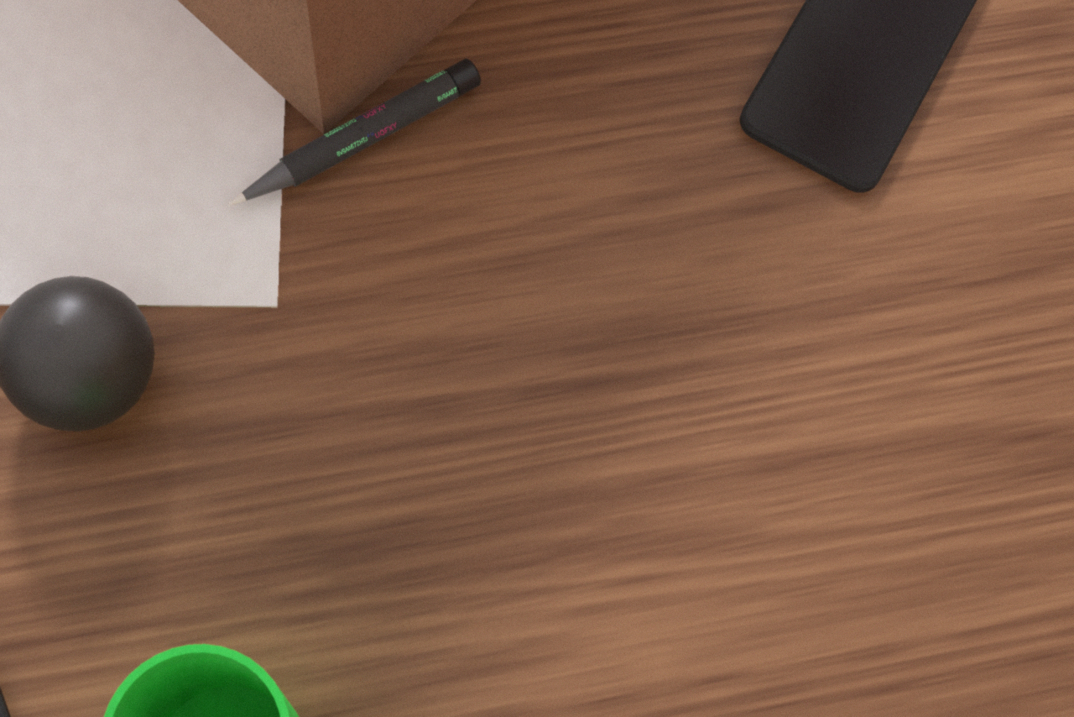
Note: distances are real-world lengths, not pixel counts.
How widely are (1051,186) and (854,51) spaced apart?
0.383 feet

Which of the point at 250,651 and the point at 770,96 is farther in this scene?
the point at 770,96

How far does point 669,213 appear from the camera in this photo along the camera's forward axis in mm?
763

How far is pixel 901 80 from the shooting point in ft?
2.576

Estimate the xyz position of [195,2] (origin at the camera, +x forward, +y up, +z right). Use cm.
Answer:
(76.0, 16.9, -16.3)

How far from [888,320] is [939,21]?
0.160m

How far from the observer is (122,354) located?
0.666 meters

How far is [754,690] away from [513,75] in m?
0.314

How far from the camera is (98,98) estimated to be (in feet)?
2.493

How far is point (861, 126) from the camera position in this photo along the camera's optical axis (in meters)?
0.776

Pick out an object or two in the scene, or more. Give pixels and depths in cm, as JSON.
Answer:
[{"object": "marker", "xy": [366, 129], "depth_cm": 74.8}]

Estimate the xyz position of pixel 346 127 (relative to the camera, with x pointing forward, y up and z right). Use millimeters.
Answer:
(748, 108, -89)

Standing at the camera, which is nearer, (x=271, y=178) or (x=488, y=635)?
(x=488, y=635)

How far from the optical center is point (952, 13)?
79.9 cm

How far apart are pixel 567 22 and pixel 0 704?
0.412 meters

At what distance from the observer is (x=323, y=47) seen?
27.22 inches

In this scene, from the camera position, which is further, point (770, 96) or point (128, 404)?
point (770, 96)

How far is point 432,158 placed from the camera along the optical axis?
76.4cm
